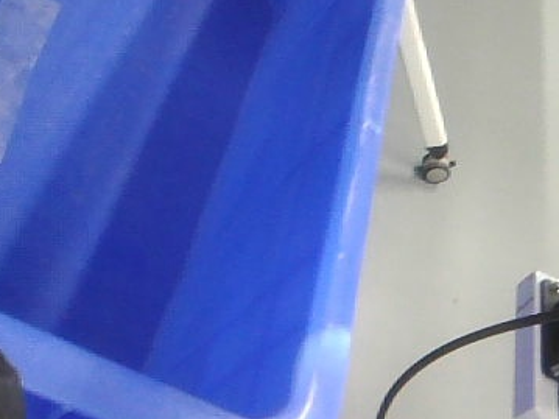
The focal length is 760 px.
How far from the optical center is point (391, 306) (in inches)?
45.17

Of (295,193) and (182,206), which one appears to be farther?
(182,206)

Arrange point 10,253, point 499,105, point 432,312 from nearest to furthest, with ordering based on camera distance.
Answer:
1. point 10,253
2. point 432,312
3. point 499,105

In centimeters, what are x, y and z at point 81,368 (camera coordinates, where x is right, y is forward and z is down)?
(-4.7, 18.2, 3.8)

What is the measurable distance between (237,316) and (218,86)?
0.233m

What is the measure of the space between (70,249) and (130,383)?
0.211 m

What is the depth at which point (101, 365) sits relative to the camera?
0.605 feet

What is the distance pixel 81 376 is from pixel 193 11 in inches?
14.90

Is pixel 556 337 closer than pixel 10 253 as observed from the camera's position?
No

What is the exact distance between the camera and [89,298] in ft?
1.228

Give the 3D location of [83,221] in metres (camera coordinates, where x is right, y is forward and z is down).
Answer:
(-0.101, 0.396, 0.006)

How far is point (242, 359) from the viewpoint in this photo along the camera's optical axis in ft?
0.863

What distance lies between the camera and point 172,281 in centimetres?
40.2

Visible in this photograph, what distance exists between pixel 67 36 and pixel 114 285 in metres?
0.163

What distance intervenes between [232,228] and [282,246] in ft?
0.302

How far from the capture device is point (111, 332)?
1.216ft

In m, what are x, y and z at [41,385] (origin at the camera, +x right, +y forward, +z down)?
(-0.054, 0.176, 0.040)

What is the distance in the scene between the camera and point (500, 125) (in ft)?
4.628

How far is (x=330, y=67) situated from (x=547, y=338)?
25.7 centimetres

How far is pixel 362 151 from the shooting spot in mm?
275

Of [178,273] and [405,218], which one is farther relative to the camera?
[405,218]

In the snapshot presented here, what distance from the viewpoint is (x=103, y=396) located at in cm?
18.1

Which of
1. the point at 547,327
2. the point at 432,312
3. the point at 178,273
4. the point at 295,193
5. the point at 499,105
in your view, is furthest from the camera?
the point at 499,105
